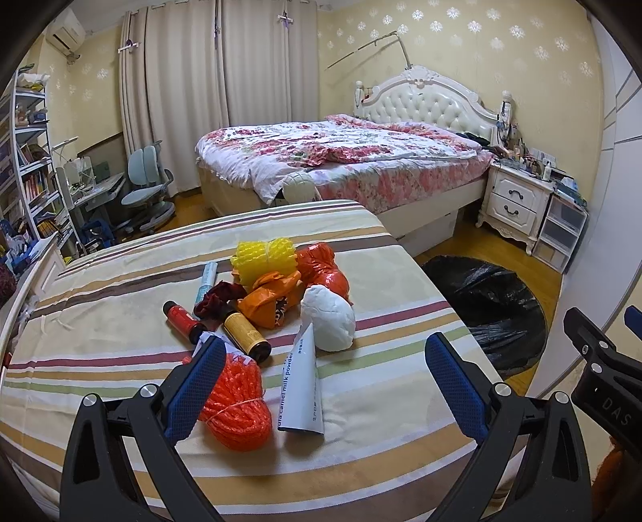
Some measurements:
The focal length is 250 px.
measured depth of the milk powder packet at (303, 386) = 156 mm
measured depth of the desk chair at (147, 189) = 1801 mm
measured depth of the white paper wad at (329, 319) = 196 mm
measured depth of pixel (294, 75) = 2391 mm
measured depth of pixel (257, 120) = 2486 mm
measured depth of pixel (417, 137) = 1406 mm
